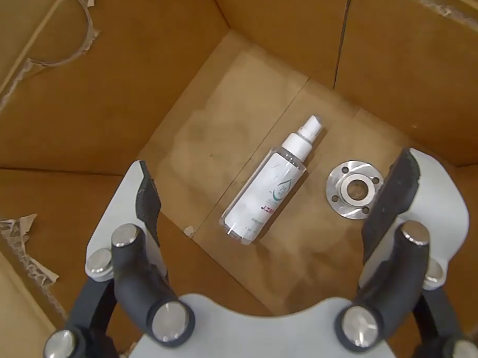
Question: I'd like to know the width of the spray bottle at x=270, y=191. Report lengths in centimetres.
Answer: Approx. 4.0 cm.

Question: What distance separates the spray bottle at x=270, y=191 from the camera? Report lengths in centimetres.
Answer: Approx. 23.0 cm.

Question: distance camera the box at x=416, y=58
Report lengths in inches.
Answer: Approx. 5.7 in.

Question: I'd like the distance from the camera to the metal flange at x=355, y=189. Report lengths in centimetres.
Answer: Approx. 23.7 cm.

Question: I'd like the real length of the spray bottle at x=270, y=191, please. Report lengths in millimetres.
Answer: Approx. 136 mm.

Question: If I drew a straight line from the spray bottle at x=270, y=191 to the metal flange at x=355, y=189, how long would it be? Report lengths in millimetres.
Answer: Approx. 81 mm.

